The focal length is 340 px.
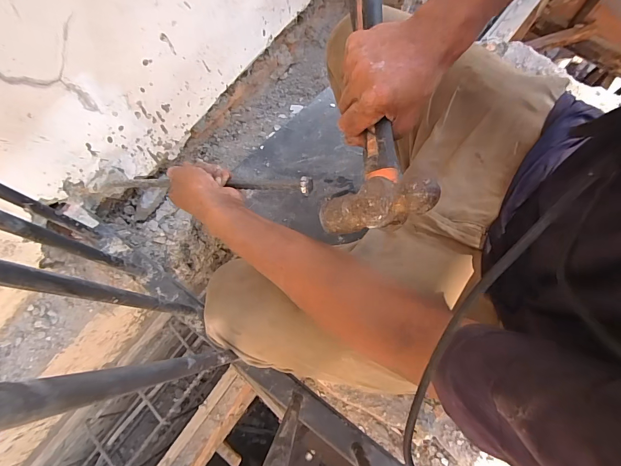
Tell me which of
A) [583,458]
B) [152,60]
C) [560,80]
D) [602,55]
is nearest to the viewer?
[583,458]

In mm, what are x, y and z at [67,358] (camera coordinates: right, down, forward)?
(-432, 224, 602)

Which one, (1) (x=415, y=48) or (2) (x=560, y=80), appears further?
(2) (x=560, y=80)

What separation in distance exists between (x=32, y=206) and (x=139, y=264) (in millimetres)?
161

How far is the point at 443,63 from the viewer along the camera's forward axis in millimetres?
310

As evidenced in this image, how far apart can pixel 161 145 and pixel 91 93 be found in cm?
17.0

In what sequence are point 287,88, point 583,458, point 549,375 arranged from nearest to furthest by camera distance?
point 583,458 → point 549,375 → point 287,88

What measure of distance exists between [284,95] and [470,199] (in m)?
0.646

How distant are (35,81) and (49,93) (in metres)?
0.021

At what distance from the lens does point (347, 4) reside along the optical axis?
87.9 centimetres

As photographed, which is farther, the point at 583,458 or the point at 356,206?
the point at 356,206

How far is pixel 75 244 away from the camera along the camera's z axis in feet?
1.223

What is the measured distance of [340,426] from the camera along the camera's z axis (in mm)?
459

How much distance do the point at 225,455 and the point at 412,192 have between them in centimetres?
114.0

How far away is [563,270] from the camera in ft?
0.847

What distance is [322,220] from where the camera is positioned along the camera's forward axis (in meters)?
0.350

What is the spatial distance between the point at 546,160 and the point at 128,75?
576 mm

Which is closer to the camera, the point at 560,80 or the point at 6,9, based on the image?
the point at 6,9

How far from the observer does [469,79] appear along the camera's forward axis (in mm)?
429

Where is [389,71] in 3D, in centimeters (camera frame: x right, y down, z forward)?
(6.9, -14.1, 29.4)

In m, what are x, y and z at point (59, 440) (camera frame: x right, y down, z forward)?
(-0.574, 0.476, 0.775)

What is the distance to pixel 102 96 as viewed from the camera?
1.588 feet

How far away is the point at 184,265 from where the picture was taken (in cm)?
77.6
